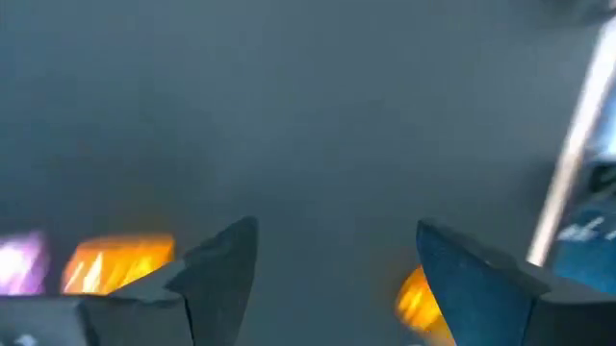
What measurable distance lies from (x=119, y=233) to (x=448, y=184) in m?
0.219

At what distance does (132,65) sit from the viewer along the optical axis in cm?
15.3

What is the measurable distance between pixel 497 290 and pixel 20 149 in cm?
19.0

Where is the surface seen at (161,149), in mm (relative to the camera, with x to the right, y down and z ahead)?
(-78, -14, 161)

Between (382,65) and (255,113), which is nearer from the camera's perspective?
(255,113)

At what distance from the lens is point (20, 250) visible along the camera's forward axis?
138mm

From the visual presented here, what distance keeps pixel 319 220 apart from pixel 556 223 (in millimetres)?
247

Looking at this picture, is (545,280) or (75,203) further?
(75,203)

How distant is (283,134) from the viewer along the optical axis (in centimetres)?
18.5

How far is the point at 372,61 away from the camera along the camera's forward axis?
20.3cm

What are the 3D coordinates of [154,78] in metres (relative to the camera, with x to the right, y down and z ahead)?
(-0.079, -0.049, 0.157)

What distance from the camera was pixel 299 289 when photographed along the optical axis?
200mm

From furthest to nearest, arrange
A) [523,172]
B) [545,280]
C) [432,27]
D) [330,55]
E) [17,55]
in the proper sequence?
[523,172]
[432,27]
[330,55]
[17,55]
[545,280]

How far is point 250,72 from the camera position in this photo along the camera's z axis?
175mm

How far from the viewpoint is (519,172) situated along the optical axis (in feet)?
0.879

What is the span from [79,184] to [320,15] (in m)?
0.159

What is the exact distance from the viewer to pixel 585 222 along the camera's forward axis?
28.4cm
